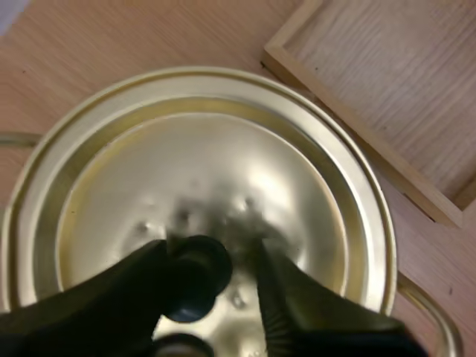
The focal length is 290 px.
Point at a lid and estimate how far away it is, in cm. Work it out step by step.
Location: (219, 152)
Endpoints: (27, 165), (394, 252)
Span in pixels = √((394 - 27)² + (252 - 165)²) = 377 px
True span ≈ 16.1 cm
Distance = focal length · true span / span in pixels = 290 · 16.1 / 377 = 12.4 cm
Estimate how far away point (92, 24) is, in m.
0.20
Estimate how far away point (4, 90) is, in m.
0.20
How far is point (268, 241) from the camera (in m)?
0.13
